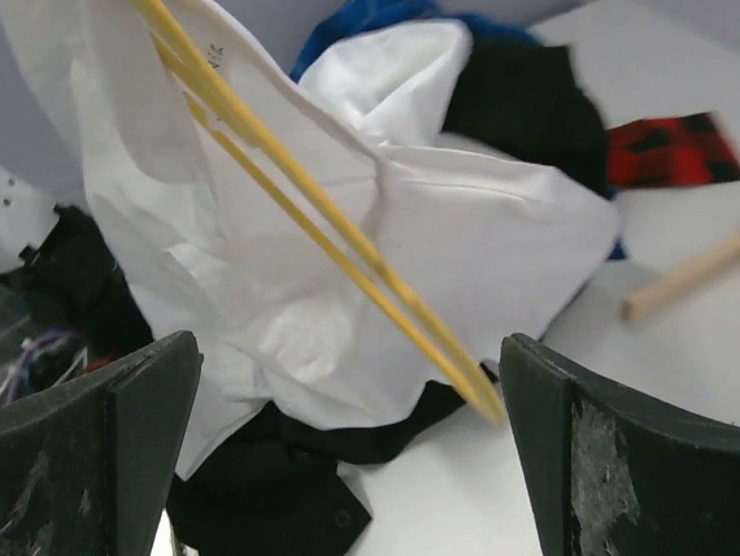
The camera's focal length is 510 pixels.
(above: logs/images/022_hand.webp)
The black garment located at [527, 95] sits 336 millimeters from the gripper's fingertips.
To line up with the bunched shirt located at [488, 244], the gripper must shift right.
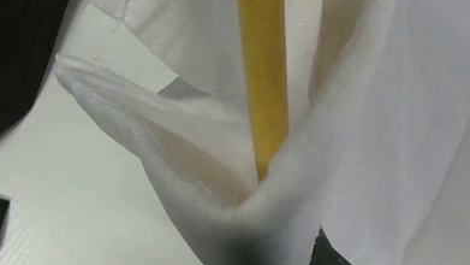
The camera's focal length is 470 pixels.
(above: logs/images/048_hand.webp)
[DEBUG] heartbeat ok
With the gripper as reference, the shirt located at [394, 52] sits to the right.
